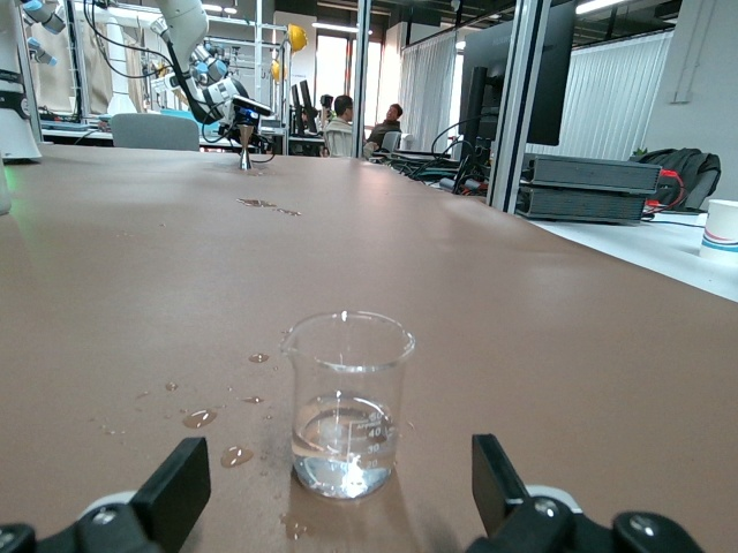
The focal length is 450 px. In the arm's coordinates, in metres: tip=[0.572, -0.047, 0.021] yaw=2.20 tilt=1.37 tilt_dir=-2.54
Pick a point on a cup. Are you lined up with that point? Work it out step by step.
Cup: pixel (329, 421)
Where the gripper would land if lowered vertically: (336, 507)
Error right in the picture ~ -0.006 m
Error up in the picture ~ 0.008 m
Picture right, in the arm's axes = (cos(yaw), sin(yaw)) = (cos(2.20), sin(2.20)) = (-0.589, 0.808)
Picture up, in the arm's axes = (-sin(yaw), cos(yaw)) = (-0.808, -0.589)
Move = error right * picture right + error up * picture up = -0.006 * (-0.589, 0.808) + 0.008 * (-0.808, -0.589) = (-0.003, -0.010) m
Goal = tip + move = (0.572, -0.047) + (-0.003, -0.010) = (0.569, -0.057) m
Distance to move = sqrt((-0.003)**2 + (-0.010)**2) = 0.010 m
Lined up (within 0.02 m)? 0.010 < 0.02, so yes
